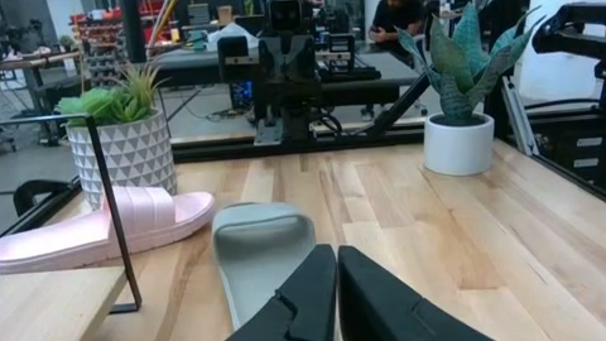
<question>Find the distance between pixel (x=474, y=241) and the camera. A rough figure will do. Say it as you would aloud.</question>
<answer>fifteen inches</answer>
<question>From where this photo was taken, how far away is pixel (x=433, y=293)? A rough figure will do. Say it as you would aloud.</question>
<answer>twelve inches</answer>
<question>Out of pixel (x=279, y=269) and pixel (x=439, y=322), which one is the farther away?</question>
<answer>pixel (x=279, y=269)</answer>
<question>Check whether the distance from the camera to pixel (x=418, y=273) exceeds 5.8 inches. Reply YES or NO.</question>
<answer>YES</answer>
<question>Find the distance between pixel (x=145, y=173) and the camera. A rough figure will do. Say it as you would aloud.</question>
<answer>twenty-two inches</answer>
